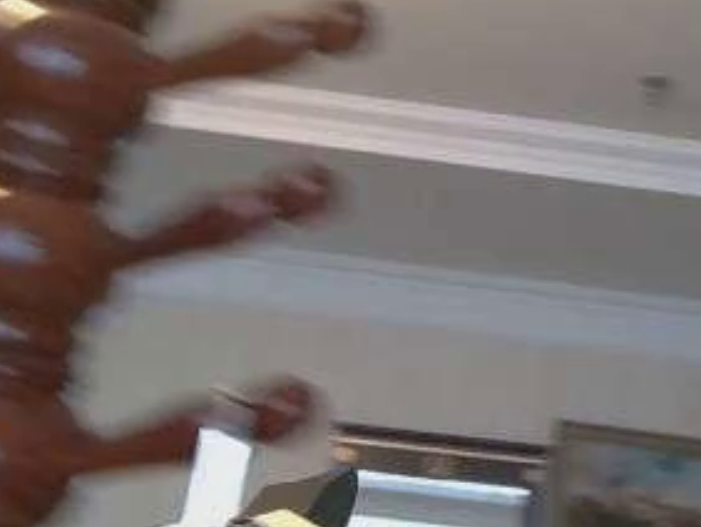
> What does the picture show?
It shows a blurry close view of a turned wooden post with pegs in a room with pale walls and white molding.
> So is the gilt-framed painting seen at (x=655, y=503) further from the camera than 600cm, would you say? (yes/no)
no
> How far from the camera would you say the point at (x=463, y=128) is? In centimetres, please. Leave out the unit.
275
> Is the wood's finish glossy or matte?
Glossy
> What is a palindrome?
A palindrome is a word or phrase that reads the same forwards and backwards.
> Is the reddish-brown turned wooden post seen at (x=8, y=274) set back farther from the camera than the point at (x=635, y=128)? (yes/no)
no
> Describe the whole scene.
A shiny reddish-brown wooden post with knobbed pegs sticking out fills the left side of a tilted, blurry indoor view. Behind it are pale walls and a ceiling with white molding. Part of a framed picture and some bright, pale panels show along the bottom.
